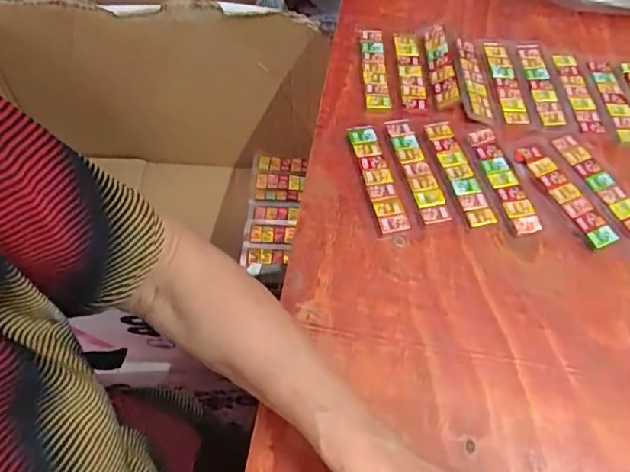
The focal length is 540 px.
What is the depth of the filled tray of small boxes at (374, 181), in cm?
49.5
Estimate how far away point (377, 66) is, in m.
0.568
